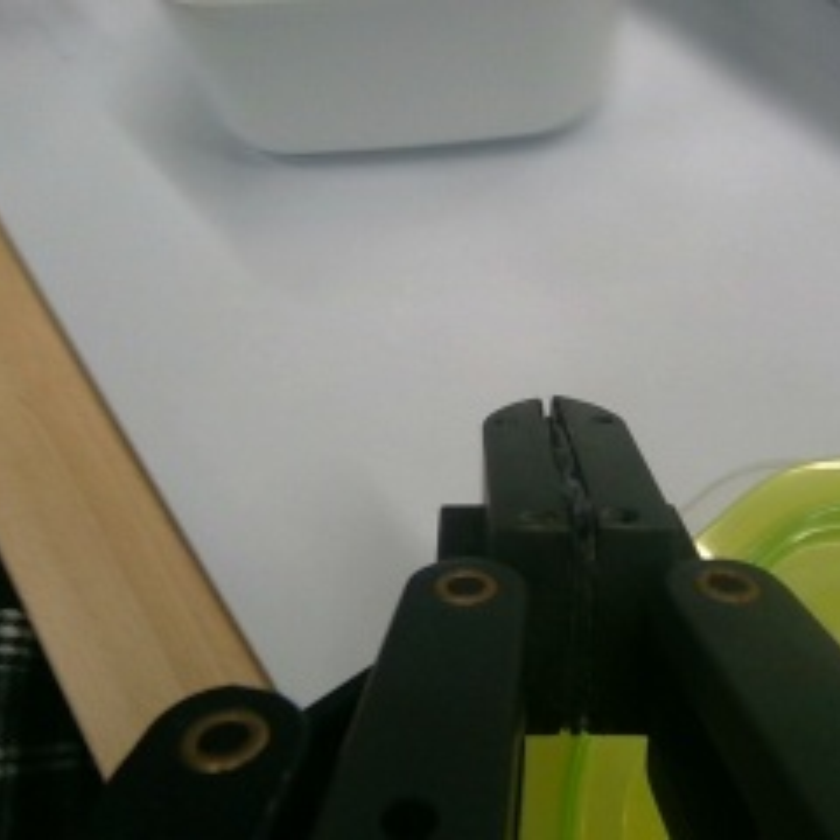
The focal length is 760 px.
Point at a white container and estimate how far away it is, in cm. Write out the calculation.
Location: (330, 75)
Edges: (201, 77), (603, 77)
Apparent size = 603 - 201 = 402 px
Actual size ≈ 10.7 cm
Distance = focal length * actual size / apparent size = 760 * 10.7 / 402 = 20.2 cm
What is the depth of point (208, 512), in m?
0.18
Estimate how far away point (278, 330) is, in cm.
20.2
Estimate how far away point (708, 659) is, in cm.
6.1
